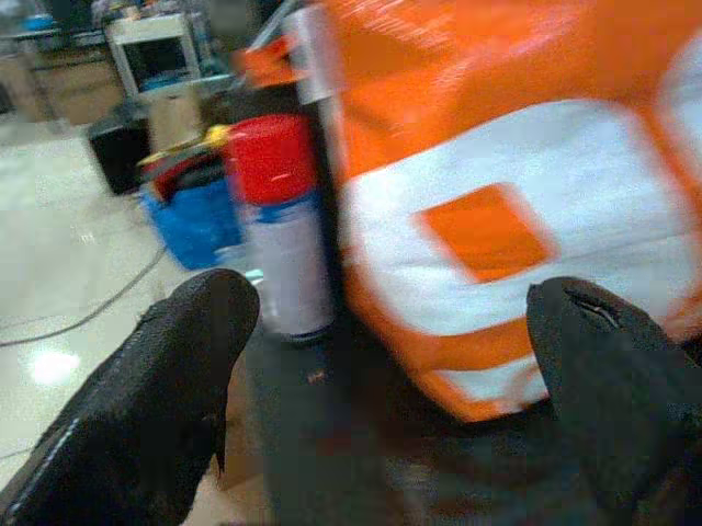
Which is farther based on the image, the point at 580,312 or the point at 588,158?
the point at 588,158

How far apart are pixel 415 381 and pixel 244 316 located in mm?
310

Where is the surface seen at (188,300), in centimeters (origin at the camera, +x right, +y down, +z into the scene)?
(-2.9, 0.7, 7.7)

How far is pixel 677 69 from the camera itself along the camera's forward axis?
0.748ft

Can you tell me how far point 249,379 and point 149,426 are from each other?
377 millimetres

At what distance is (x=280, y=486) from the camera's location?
0.335 m

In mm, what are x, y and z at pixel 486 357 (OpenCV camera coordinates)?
(88, 63, 297)

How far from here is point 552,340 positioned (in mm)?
89

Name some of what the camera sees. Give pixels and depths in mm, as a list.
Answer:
- red cap (271,160): 307 mm

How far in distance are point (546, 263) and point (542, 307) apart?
0.642 feet

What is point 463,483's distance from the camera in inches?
12.28

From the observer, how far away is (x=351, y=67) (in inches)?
9.10

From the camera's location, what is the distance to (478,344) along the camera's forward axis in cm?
29.2

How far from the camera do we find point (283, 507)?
32.0 cm

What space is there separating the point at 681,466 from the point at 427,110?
20.0 centimetres

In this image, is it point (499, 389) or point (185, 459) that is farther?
point (499, 389)

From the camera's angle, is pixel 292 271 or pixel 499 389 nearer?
pixel 499 389

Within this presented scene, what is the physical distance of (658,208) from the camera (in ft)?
0.865
